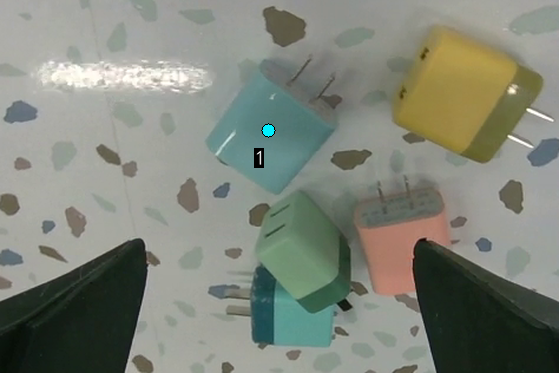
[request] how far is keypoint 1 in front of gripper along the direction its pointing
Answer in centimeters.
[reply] Still 6.4 centimeters.
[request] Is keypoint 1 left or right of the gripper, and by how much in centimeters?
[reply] That's 0.5 centimeters left.
